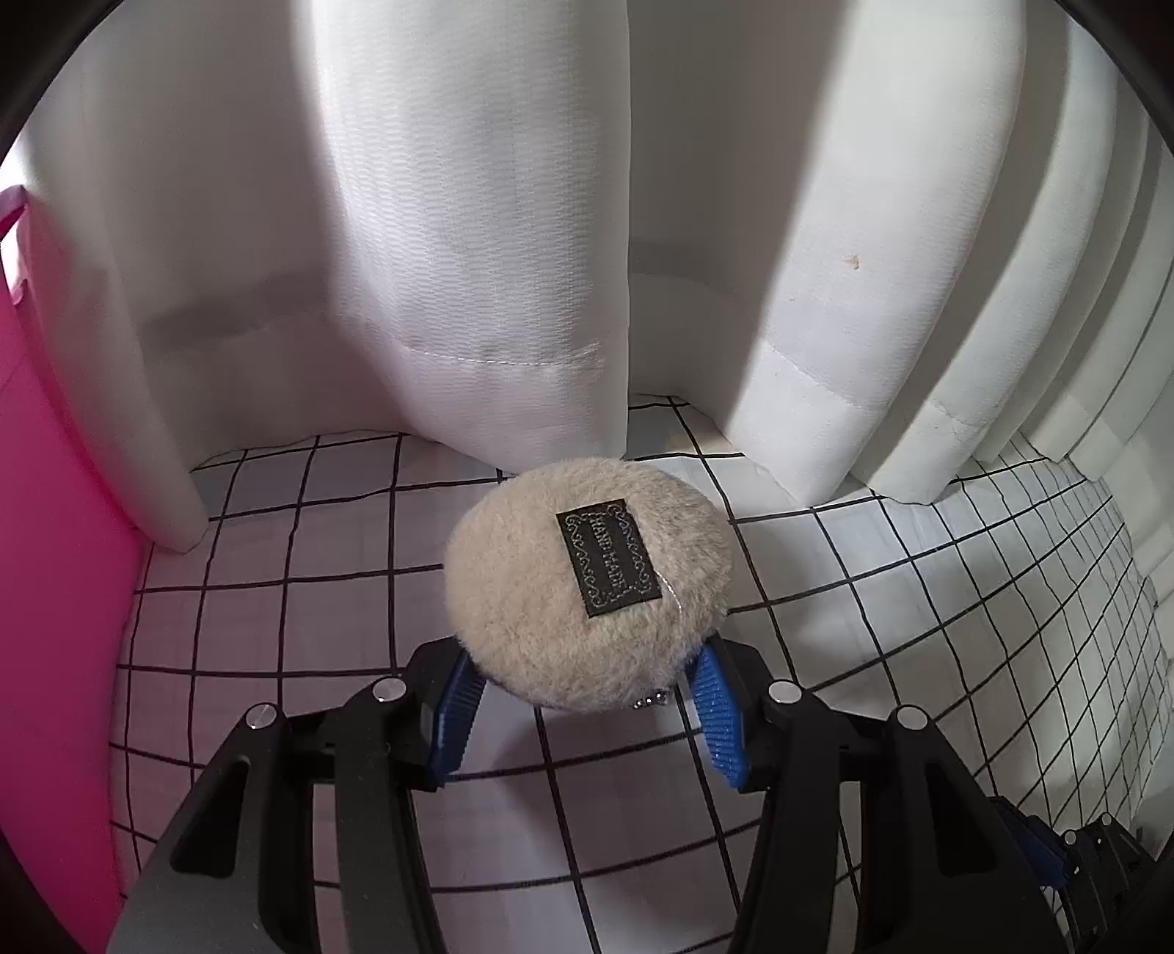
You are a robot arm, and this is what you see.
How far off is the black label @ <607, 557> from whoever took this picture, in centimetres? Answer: 9.3 cm
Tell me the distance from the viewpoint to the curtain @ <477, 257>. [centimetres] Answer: 10.5 cm
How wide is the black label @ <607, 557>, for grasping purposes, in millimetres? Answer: 16 mm
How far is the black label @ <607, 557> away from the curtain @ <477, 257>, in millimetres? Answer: 84 mm
